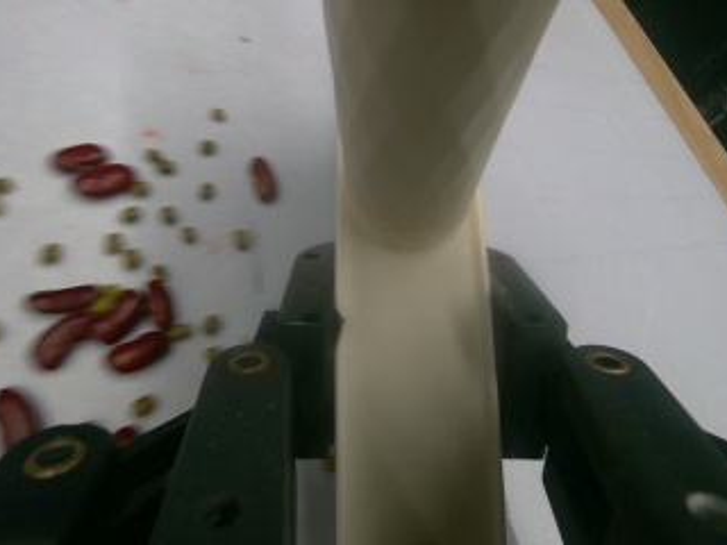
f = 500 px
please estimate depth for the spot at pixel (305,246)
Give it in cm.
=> 16
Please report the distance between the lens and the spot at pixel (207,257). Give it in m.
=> 0.14
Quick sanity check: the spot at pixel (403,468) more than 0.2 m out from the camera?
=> no
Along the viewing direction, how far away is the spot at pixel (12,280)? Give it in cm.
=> 12
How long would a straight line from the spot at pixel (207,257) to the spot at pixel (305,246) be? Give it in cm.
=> 3
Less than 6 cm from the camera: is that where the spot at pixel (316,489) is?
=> no
